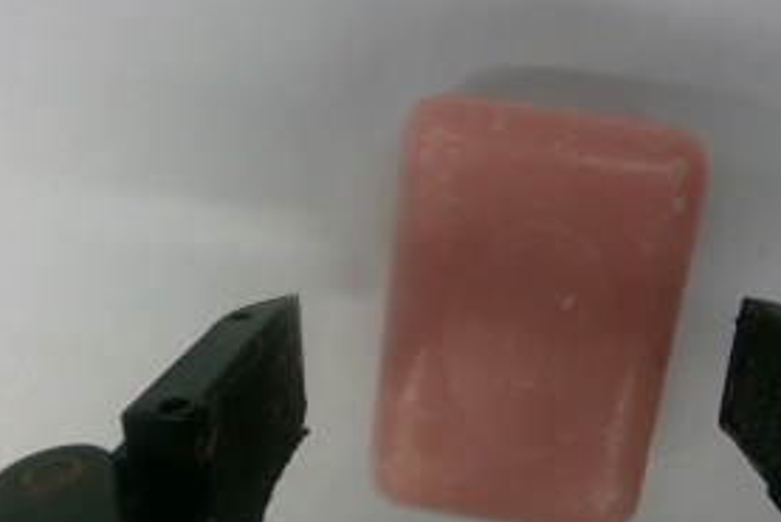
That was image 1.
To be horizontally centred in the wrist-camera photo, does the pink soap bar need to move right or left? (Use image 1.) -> left
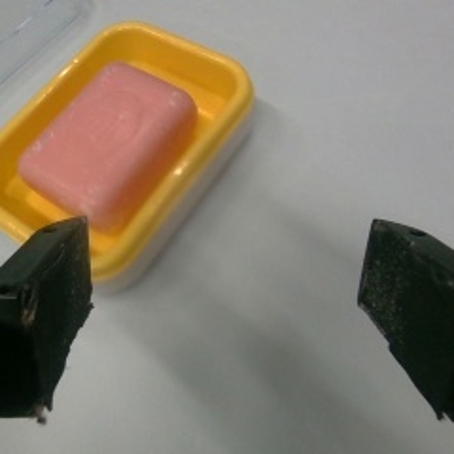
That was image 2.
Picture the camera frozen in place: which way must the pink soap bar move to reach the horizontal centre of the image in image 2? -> right
